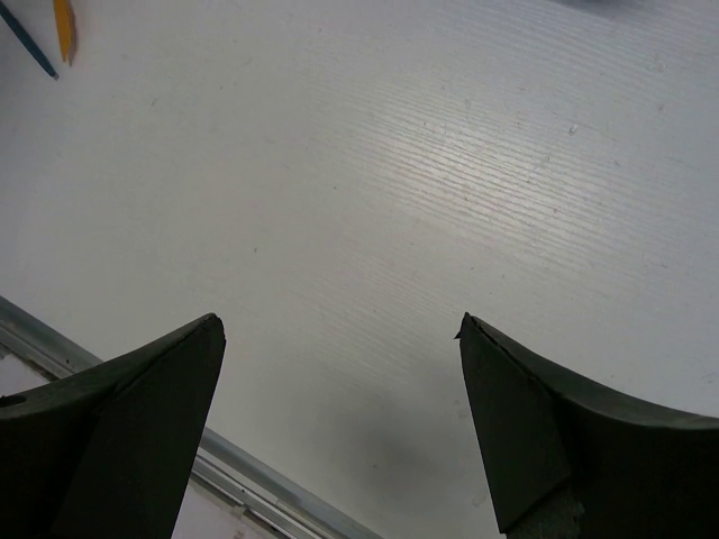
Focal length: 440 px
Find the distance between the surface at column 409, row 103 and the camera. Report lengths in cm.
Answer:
28.5 cm
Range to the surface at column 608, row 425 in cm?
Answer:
6.2 cm
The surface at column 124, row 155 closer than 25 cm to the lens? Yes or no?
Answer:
no
